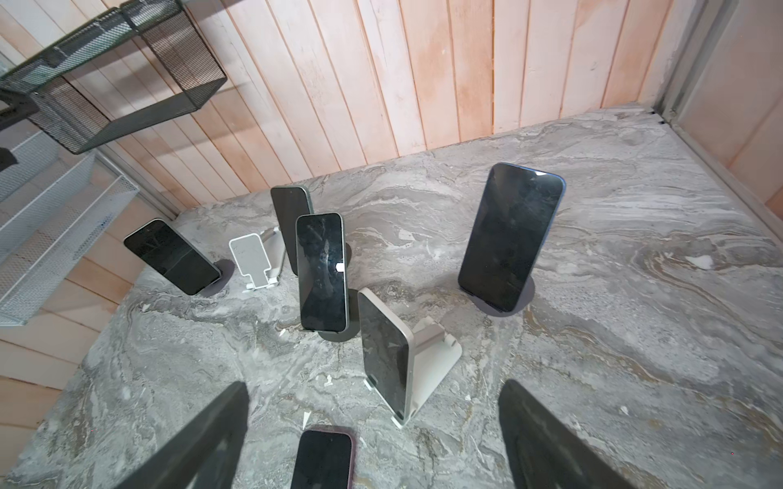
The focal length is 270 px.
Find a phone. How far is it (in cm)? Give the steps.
Pixel: (523, 192)
Endpoints: (481, 299), (532, 169)
Span in the image = √((532 - 481)² + (299 - 169)²) = 140 px
Physical span ≈ 14.5 cm
Distance = focal length · physical span / span in the image = 270 · 14.5 / 140 = 28.0 cm
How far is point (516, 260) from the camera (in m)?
0.291
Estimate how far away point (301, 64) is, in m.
0.520
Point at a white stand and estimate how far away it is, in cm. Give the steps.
Pixel: (259, 252)
Endpoints: (253, 233), (268, 287)
Span in the image = √((268 - 253)² + (287 - 233)²) = 56 px
Physical span ≈ 9.7 cm
Distance = focal length · physical span / span in the image = 270 · 9.7 / 56 = 46.8 cm
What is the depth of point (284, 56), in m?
0.513
